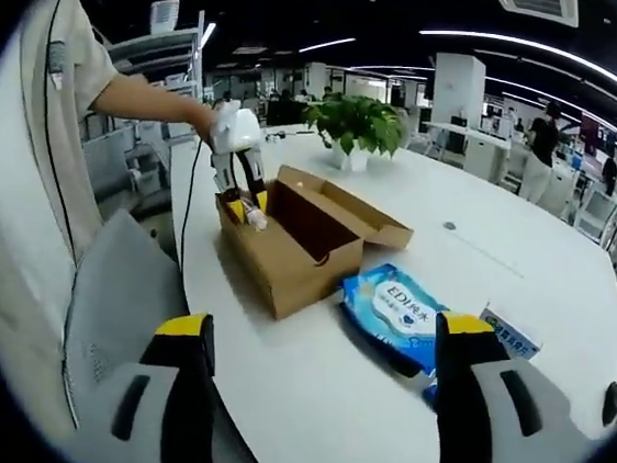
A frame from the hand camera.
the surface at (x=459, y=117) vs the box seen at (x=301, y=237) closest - the box seen at (x=301, y=237)
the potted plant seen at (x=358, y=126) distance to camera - 708 mm
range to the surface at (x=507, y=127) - 3224 mm
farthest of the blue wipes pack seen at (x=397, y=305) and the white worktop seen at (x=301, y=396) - the blue wipes pack
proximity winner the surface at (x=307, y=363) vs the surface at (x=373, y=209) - the surface at (x=307, y=363)
